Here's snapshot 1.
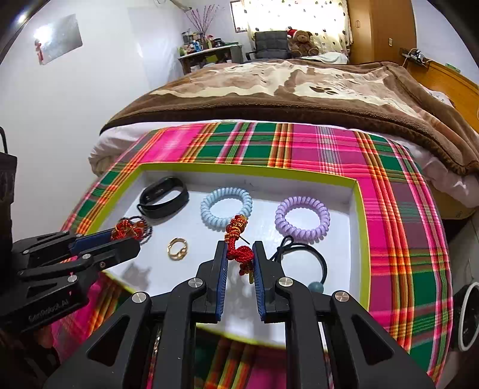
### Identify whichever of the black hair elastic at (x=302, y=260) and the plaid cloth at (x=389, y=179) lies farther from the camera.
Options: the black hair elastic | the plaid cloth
the plaid cloth

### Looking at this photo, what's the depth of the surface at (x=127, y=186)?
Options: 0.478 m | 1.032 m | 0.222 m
0.222 m

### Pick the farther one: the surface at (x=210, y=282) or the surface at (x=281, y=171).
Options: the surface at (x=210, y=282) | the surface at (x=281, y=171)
the surface at (x=281, y=171)

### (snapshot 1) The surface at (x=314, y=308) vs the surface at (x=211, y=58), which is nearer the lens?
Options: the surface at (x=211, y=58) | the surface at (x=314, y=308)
the surface at (x=314, y=308)

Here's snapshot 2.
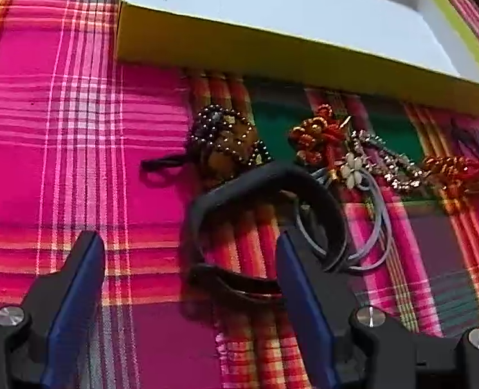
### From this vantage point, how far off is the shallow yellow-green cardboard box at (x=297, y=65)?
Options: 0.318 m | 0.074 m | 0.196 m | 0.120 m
0.196 m

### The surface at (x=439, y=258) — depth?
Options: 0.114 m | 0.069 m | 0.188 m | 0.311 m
0.188 m

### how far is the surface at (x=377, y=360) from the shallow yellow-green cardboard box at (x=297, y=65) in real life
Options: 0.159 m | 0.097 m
0.159 m

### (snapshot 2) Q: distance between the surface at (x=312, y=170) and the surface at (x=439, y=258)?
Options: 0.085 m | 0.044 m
0.085 m

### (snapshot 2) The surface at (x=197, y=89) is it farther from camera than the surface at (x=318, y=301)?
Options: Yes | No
Yes

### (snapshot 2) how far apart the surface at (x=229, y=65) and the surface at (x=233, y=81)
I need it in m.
0.010 m

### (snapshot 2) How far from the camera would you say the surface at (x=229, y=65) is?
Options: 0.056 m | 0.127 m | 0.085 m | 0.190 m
0.190 m

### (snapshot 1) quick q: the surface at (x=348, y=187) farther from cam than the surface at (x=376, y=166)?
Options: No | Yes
No

